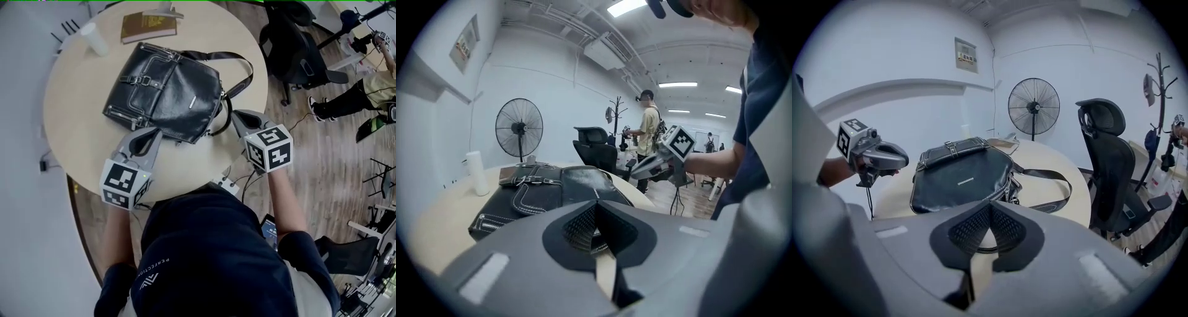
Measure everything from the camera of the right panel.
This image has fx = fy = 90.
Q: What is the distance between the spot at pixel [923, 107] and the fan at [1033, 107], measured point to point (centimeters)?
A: As the crow flies, the spot at pixel [923, 107] to the fan at [1033, 107] is 141.1 cm.
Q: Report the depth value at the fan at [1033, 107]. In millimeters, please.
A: From the lens, the fan at [1033, 107] is about 1146 mm away.
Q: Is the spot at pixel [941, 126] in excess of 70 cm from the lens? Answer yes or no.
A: yes
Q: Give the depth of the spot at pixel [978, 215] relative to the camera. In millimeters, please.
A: The spot at pixel [978, 215] appears at a camera distance of 80 mm.
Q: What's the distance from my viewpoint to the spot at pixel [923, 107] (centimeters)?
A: The spot at pixel [923, 107] has a depth from the camera of 88.4 cm.
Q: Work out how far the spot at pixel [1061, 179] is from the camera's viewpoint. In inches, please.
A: In camera coordinates, the spot at pixel [1061, 179] has a depth of 10.4 in.
